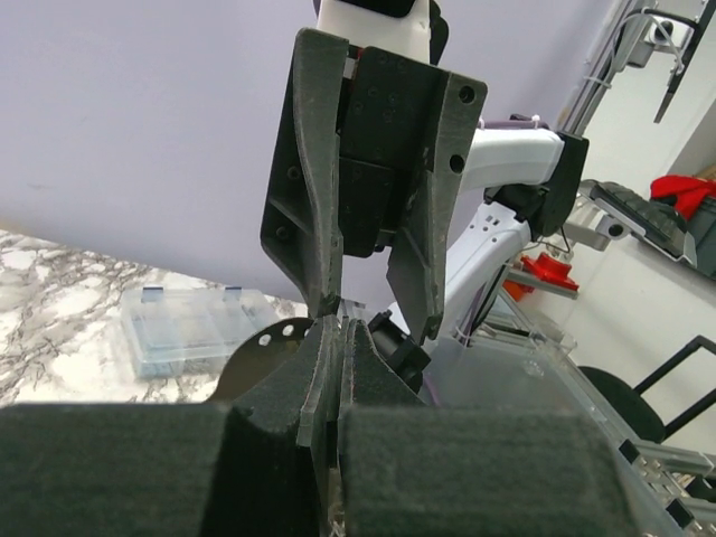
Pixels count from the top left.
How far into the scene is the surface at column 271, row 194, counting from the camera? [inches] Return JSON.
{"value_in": 8.3}
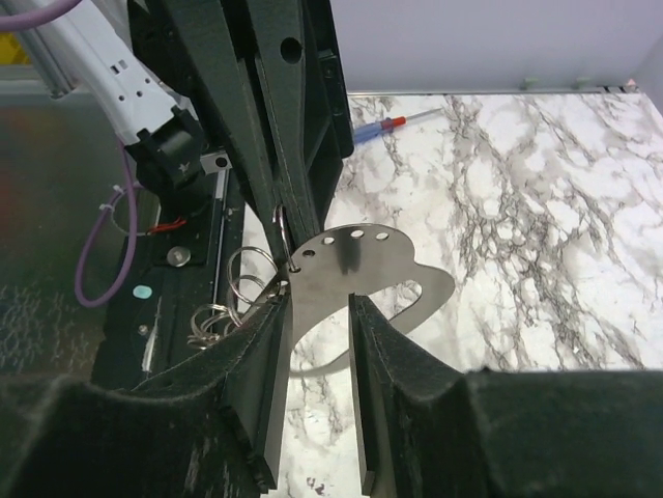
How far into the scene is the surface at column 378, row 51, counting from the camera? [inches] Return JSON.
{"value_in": 27.6}
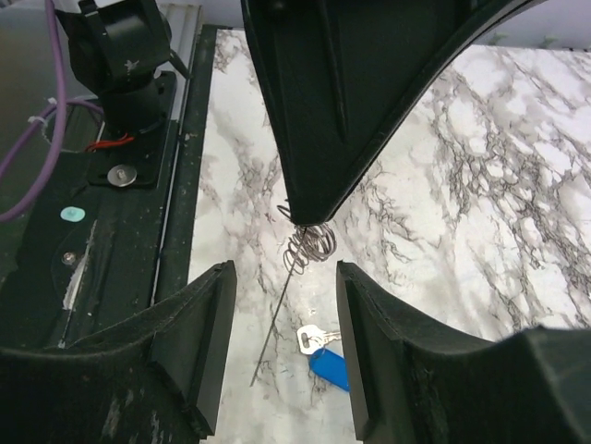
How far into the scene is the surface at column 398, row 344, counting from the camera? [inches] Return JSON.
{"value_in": 2.6}
